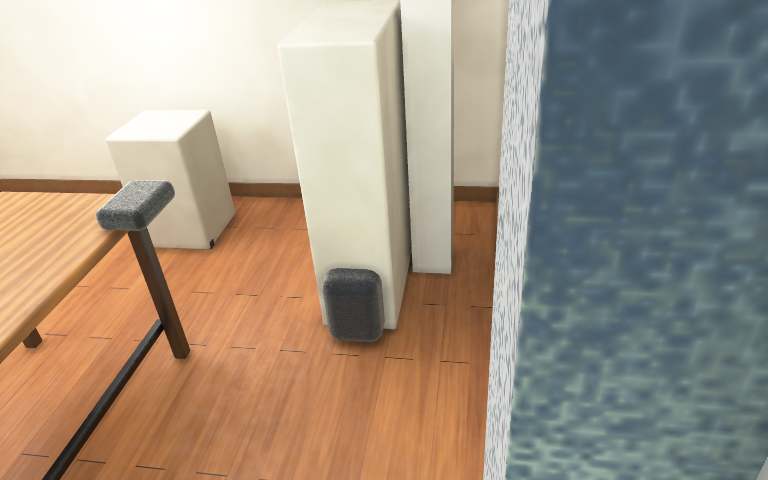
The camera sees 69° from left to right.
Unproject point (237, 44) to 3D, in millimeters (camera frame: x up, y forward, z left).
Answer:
(1119, 3212, 839)

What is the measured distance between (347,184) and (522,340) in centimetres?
205.7

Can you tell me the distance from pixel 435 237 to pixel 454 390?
0.819 meters

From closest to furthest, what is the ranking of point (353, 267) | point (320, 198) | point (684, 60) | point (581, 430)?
point (684, 60) → point (581, 430) → point (320, 198) → point (353, 267)

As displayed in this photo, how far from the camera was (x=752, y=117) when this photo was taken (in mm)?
113

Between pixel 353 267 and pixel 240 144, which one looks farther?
pixel 240 144

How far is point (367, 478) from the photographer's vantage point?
1971mm

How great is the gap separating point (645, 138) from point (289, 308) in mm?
2725

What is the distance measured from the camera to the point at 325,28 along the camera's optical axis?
206.8 centimetres

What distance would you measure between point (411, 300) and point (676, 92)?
2.668m

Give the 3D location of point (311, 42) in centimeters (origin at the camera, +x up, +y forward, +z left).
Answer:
(67.4, 191.4, 24.7)

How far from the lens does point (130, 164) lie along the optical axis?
2989 millimetres

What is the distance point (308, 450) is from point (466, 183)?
6.451 ft

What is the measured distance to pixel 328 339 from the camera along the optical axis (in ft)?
8.425

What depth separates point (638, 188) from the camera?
0.125m

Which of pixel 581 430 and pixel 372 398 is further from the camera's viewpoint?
pixel 372 398

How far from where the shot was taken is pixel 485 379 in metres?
2.310

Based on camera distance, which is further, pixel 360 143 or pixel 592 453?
pixel 360 143

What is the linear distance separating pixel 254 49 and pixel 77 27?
42.50 inches

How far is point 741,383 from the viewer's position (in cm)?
15.2

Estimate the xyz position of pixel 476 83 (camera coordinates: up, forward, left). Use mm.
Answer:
(872, 3126, -515)

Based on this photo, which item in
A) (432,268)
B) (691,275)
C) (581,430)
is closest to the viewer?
(691,275)

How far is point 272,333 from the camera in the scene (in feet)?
8.615
